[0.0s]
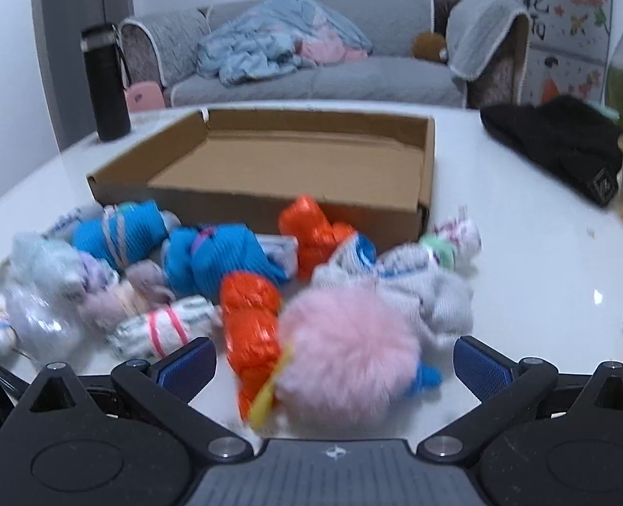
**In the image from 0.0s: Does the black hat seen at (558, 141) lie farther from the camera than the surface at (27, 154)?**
no

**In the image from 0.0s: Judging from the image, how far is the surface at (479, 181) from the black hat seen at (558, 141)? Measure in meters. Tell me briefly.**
Best guess: 0.130 metres.

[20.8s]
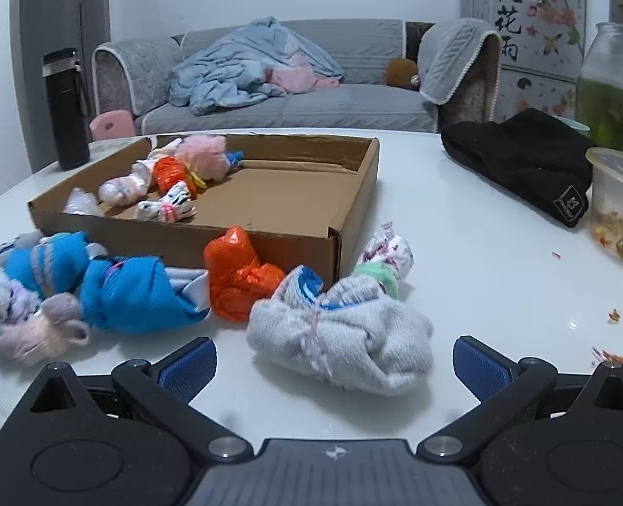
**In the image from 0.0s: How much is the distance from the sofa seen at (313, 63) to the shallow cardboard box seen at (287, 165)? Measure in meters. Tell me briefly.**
approx 1.179 metres

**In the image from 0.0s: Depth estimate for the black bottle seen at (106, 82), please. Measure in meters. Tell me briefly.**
The camera is 0.492 metres from the black bottle seen at (106, 82).

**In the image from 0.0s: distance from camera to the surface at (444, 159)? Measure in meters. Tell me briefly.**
0.428 metres, roughly.

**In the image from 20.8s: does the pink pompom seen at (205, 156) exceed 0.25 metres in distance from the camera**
yes

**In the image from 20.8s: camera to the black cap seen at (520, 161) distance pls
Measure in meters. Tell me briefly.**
Somewhere near 0.364 metres.

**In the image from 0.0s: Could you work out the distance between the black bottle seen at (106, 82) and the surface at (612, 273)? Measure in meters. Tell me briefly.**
Just about 0.725 metres.

